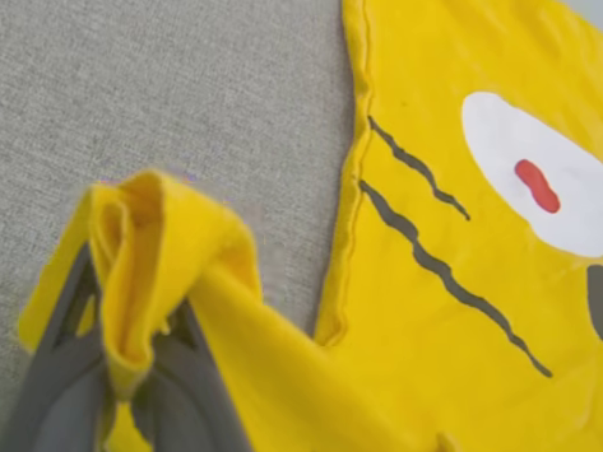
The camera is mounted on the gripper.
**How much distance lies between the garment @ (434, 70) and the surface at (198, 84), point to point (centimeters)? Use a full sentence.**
A string stretched from the garment @ (434, 70) to the surface at (198, 84) would measure 12.0 centimetres.

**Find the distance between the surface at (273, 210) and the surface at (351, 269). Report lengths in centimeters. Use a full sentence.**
The surface at (273, 210) and the surface at (351, 269) are 2.7 centimetres apart.

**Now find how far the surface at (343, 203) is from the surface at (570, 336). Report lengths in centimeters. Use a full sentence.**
Between the surface at (570, 336) and the surface at (343, 203), the distance is 8.9 centimetres.

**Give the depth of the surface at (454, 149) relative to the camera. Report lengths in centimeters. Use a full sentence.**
In camera coordinates, the surface at (454, 149) has a depth of 26.0 centimetres.

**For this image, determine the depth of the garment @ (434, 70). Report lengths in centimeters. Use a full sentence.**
The distance from the camera to the garment @ (434, 70) comes out to 28.6 centimetres.

